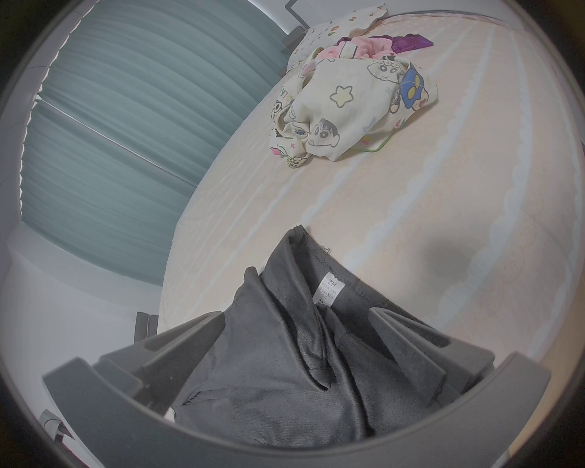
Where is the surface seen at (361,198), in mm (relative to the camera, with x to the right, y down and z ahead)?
(67, -35, 144)

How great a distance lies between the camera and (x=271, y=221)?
22.9 centimetres

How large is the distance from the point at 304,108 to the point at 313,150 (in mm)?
52

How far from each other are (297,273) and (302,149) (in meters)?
0.159

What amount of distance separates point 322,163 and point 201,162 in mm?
1507

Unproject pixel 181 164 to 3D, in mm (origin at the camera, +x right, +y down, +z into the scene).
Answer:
(-1028, -647, 1199)

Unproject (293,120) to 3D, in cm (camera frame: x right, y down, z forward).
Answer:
(0.1, -14.7, 17.6)

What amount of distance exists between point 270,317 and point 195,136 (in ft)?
5.235

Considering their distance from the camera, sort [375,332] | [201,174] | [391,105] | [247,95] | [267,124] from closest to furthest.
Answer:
[375,332] → [391,105] → [267,124] → [247,95] → [201,174]

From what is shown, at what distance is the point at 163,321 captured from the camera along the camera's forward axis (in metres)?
0.510

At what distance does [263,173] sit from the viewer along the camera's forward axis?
313 mm

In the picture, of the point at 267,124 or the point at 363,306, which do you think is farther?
the point at 267,124

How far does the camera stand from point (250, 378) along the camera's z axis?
0.122 m

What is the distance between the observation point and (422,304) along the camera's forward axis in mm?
80

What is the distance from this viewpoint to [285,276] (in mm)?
139

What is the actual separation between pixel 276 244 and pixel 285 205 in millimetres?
57

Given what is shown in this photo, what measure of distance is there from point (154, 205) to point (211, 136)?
0.908 metres

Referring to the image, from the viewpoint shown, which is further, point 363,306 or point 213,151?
point 213,151

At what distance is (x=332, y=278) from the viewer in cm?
13.1

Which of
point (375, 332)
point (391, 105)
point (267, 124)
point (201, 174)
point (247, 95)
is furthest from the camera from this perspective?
point (201, 174)

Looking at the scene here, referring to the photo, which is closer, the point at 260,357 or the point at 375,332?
the point at 375,332

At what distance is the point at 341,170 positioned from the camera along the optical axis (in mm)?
173

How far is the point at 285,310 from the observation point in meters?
0.128
